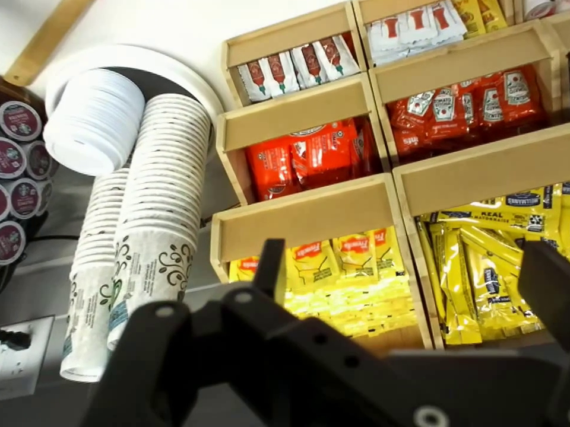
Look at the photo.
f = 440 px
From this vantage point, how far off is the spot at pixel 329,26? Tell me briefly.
Maybe 50.3 cm.

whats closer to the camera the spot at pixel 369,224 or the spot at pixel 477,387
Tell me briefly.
It's the spot at pixel 477,387.

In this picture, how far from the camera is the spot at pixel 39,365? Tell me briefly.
Around 67.0 cm.

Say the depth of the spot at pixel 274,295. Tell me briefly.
Depth: 12.7 cm.

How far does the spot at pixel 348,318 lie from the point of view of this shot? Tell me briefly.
The spot at pixel 348,318 sits about 40.9 cm away.

